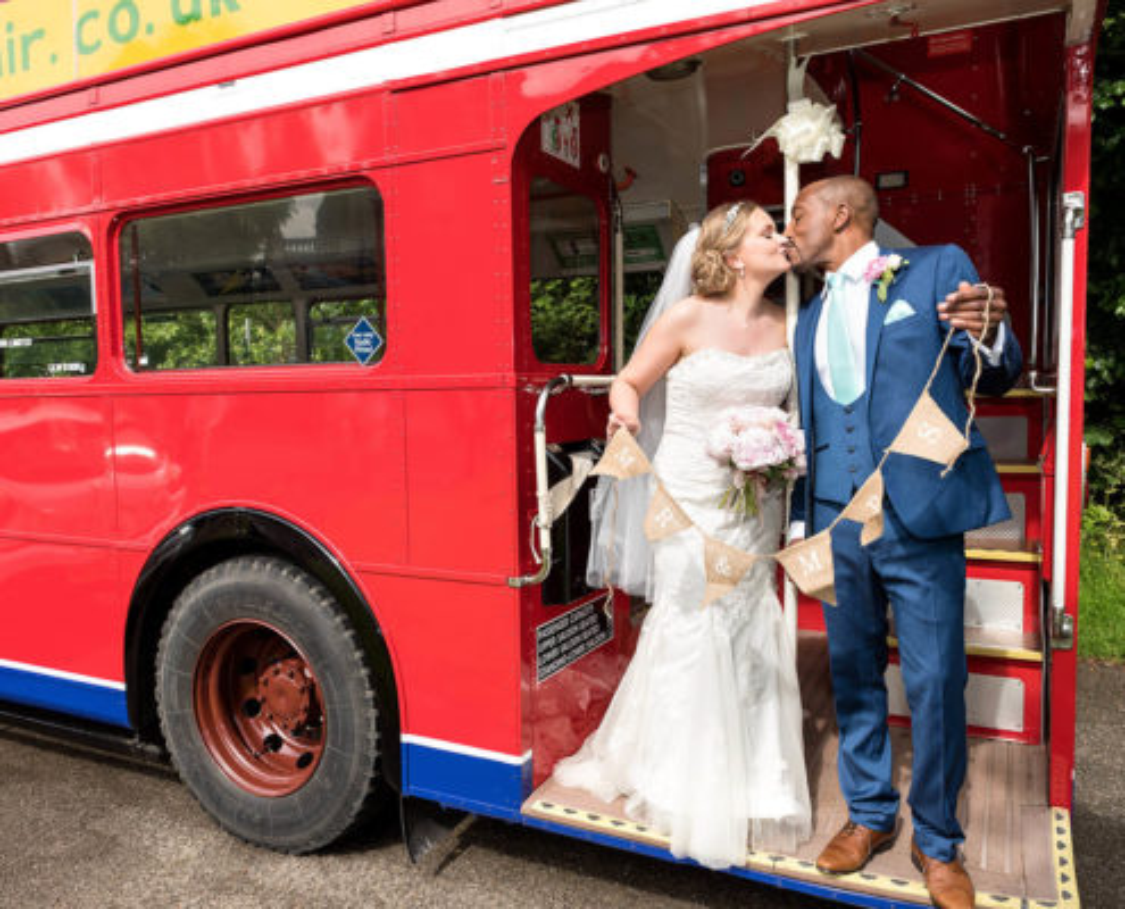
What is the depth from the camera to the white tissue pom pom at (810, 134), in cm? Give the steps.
Edges: (765, 132), (844, 132)
Physical size across the view ~ 21.0 cm
Size in pixels = 844 - 765 = 79 px
Focal length ~ 900 px
Depth = focal length * physical size / size in pixels = 900 * 21.0 / 79 = 239.2 cm
